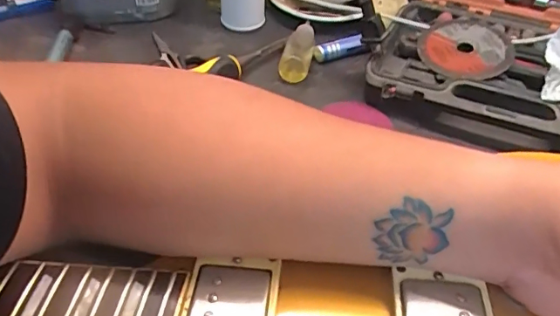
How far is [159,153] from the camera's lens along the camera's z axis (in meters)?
0.242

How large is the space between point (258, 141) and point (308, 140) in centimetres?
2.5

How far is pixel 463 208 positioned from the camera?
0.218 meters

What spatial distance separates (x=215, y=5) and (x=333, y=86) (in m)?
0.177

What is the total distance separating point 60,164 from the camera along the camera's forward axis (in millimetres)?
243

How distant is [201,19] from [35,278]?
1.207 ft

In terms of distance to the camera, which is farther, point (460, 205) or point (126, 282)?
point (126, 282)

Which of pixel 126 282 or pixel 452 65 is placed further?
pixel 452 65

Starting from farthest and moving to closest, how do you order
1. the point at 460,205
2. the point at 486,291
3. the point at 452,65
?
the point at 452,65
the point at 486,291
the point at 460,205

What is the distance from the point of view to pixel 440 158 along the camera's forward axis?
226mm

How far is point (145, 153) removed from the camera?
0.801 ft

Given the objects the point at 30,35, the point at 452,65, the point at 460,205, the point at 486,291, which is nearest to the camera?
the point at 460,205

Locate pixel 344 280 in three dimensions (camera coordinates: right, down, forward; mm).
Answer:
(33, 64, 254)

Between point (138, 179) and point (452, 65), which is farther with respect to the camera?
point (452, 65)

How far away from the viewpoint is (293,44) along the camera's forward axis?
49.8 cm

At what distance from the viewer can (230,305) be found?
242 millimetres

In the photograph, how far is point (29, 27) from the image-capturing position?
53.1 centimetres

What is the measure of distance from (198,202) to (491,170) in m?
0.139

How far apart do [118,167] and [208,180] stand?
0.048 metres

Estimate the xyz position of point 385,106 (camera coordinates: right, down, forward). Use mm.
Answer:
(98, -47, 452)

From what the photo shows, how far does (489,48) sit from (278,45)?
208 mm

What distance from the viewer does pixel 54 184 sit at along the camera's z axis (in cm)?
24.7

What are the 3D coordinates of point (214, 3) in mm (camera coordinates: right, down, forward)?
(-76, -178, 560)
